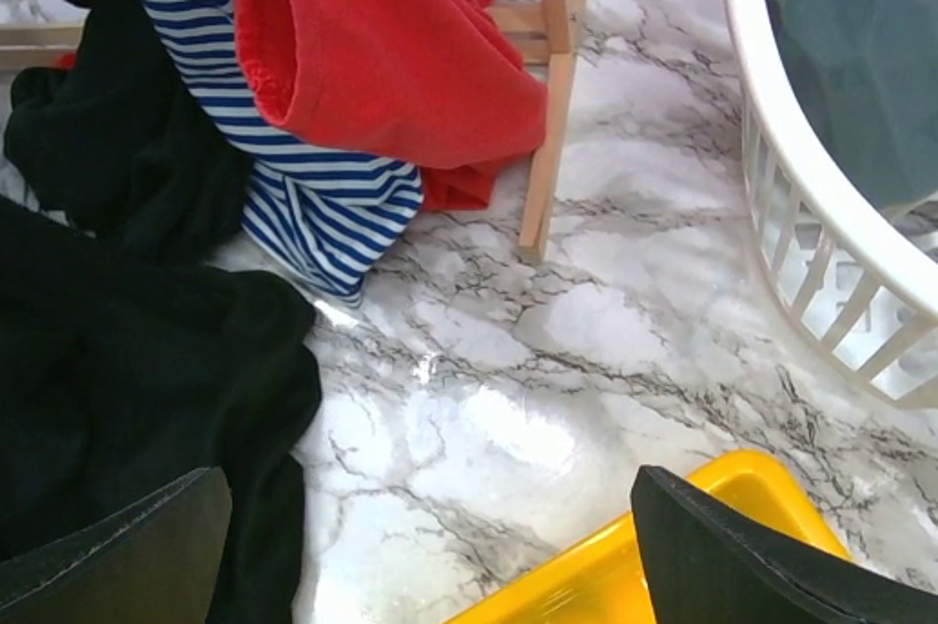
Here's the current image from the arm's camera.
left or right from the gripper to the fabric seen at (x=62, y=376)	left
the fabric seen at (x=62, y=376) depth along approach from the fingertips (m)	0.18
